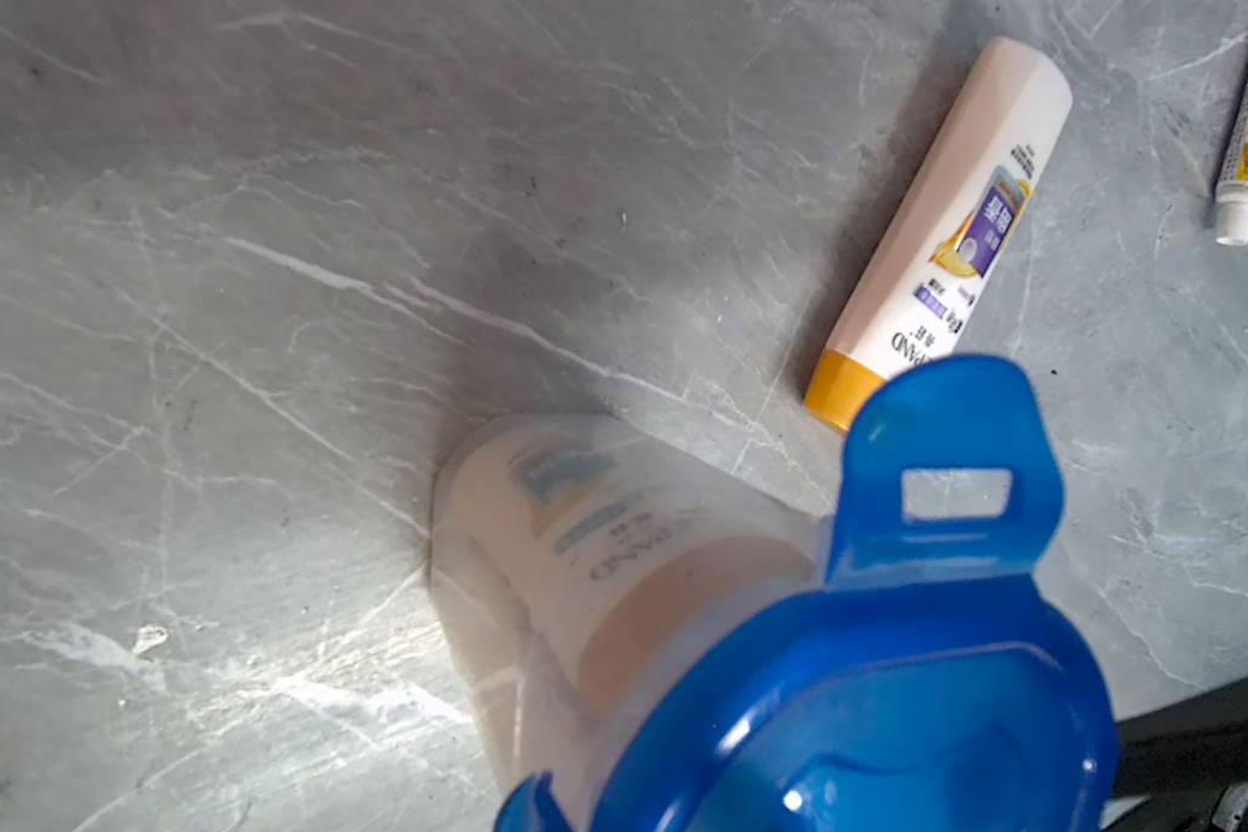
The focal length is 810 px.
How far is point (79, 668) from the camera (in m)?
0.19
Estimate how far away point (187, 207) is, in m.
0.18
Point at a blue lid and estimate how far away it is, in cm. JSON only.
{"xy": [889, 728], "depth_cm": 9.8}
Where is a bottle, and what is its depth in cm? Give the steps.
Location: (905, 313)
Edge pixels: (894, 217), (990, 268)
Size in the image = √((990 - 894)² + (268 - 217)²) = 109 px
Real size ≈ 3.3 cm
Depth = focal length · real size / size in the image = 810 · 3.3 / 109 = 24.5 cm
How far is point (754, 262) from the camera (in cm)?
24.1
